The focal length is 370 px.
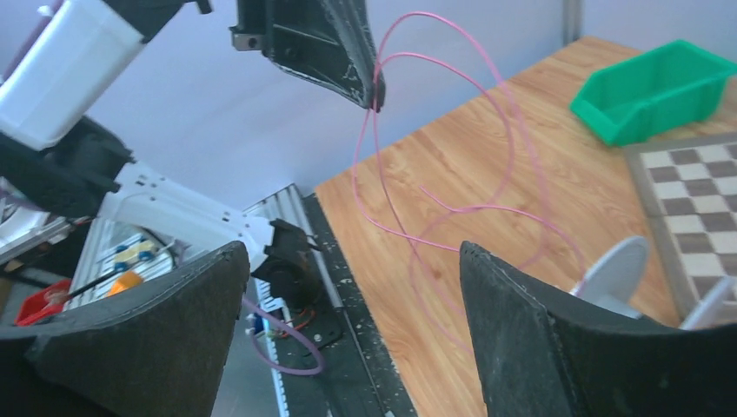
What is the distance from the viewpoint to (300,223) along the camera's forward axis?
75.3 centimetres

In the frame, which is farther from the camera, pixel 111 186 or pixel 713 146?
pixel 713 146

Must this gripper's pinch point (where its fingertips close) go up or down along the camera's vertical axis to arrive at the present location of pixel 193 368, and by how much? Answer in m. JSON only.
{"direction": "down", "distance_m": 0.027}

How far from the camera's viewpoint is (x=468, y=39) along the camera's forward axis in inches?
30.58

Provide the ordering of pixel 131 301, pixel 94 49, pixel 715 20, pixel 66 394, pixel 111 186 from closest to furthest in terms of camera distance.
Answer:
pixel 66 394 → pixel 131 301 → pixel 94 49 → pixel 111 186 → pixel 715 20

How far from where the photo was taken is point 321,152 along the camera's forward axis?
0.818 metres

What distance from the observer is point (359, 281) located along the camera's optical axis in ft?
1.979

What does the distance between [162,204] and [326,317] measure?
285 mm

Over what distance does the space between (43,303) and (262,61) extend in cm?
118.2

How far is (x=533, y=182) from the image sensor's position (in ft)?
2.005

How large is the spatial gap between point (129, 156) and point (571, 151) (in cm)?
64.8

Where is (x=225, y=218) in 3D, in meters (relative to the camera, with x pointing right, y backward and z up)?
(-0.177, -0.475, -0.016)

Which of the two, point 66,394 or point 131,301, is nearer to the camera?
point 66,394

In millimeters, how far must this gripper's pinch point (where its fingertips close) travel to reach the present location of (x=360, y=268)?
480

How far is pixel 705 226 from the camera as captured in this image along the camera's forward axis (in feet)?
1.453

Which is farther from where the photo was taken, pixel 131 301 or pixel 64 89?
pixel 64 89

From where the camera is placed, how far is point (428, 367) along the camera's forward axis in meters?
0.474

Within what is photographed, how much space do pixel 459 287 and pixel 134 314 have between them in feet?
1.642

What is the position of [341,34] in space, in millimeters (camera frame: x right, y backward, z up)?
(-11, -185, 86)

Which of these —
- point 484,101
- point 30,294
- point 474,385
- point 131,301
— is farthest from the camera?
point 30,294

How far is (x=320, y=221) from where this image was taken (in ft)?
2.429

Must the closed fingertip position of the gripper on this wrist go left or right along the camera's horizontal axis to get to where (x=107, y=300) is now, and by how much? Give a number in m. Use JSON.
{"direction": "left", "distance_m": 0.058}

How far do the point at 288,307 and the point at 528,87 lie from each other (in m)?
0.650

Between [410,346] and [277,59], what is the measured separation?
0.409 metres

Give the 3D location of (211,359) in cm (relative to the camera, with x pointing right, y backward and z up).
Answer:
(-4.8, -11.5, -4.8)

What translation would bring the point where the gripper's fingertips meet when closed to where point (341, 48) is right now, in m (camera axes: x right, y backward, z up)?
(-0.006, -0.045, 0.101)

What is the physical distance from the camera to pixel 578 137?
641 mm
